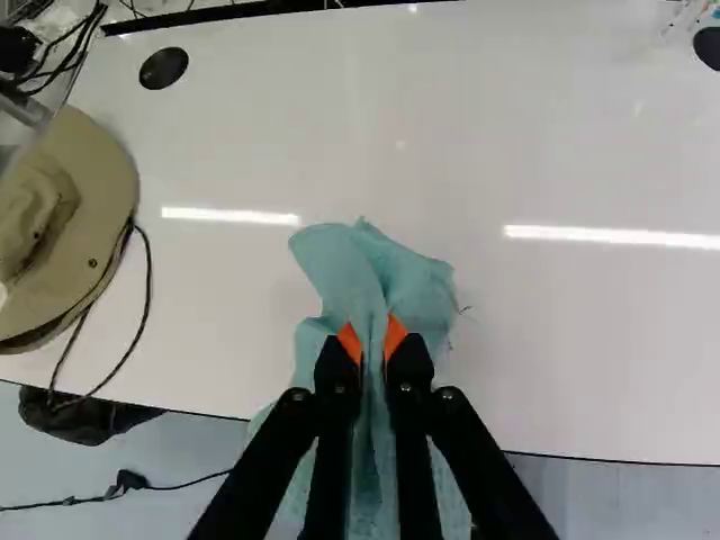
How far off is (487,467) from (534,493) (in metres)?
1.10

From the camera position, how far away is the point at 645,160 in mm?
305

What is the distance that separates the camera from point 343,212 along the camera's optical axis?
33.1 centimetres

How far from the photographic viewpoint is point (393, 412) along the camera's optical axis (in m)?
0.12

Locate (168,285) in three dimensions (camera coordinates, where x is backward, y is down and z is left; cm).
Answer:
(-33.7, 0.5, 25.7)

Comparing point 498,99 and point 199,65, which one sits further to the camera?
point 199,65

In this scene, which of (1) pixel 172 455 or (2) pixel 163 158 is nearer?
(2) pixel 163 158

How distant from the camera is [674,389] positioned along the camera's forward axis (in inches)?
9.63

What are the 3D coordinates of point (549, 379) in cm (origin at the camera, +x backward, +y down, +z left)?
(-26.4, 9.7, -17.6)

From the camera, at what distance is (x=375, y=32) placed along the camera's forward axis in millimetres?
394

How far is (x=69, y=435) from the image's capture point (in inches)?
26.51

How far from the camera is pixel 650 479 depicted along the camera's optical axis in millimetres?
830

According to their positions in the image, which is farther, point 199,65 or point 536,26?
point 199,65

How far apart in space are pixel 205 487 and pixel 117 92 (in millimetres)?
1267

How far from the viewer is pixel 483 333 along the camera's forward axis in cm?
28.2

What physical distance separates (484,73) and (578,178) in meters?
0.19

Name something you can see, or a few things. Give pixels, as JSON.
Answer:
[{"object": "towel", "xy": [377, 277]}]

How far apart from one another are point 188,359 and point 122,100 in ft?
1.45
